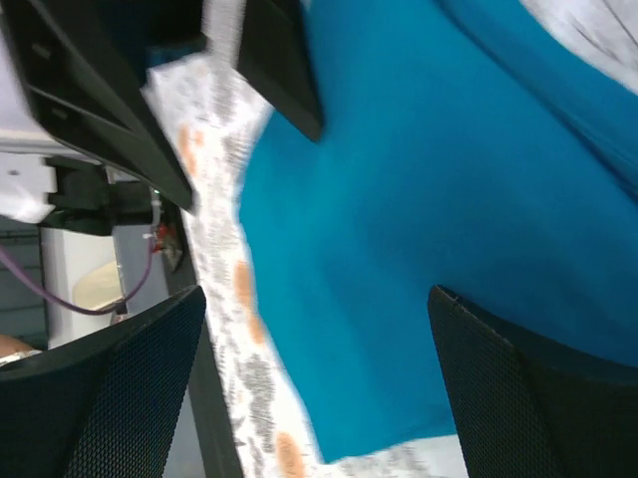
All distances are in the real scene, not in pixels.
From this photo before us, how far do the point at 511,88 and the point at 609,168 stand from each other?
40 mm

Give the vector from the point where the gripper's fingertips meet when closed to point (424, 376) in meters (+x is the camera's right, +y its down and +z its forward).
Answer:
(0.047, 0.040, 0.022)

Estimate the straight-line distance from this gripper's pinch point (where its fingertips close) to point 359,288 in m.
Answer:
0.05

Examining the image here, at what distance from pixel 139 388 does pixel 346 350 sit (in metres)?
0.13

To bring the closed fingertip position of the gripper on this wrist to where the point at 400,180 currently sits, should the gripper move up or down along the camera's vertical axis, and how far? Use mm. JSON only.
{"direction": "up", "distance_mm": 46}

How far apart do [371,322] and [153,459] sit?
11.4 cm

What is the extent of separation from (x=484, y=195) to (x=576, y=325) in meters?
0.05

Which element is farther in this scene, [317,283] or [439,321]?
[317,283]

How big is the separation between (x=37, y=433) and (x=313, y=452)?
24.6cm

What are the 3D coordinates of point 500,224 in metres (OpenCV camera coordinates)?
(0.064, -0.007, 0.138)

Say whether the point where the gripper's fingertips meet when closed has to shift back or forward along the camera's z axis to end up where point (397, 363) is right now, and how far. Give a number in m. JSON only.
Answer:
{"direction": "forward", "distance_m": 0.033}

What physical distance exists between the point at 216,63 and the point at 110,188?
0.24 meters

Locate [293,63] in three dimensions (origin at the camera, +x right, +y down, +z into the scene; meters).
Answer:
(-0.014, -0.094, 0.204)

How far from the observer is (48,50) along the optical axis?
0.15 meters

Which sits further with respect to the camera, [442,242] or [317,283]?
[317,283]

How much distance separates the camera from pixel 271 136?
0.26 meters

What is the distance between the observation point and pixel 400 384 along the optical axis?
0.18 m

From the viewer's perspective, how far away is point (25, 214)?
42.2 cm

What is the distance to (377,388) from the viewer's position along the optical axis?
0.634 ft

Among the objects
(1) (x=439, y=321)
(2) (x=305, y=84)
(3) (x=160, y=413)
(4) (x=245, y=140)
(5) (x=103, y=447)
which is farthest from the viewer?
(4) (x=245, y=140)

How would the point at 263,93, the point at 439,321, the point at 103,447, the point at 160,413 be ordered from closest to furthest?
the point at 103,447 → the point at 160,413 → the point at 439,321 → the point at 263,93

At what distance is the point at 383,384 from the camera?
19.0cm

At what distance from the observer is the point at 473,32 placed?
0.452 ft

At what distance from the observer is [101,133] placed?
176mm

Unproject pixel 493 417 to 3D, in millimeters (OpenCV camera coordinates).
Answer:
(42, 42, 94)

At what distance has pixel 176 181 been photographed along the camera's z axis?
163mm

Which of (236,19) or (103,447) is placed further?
(236,19)
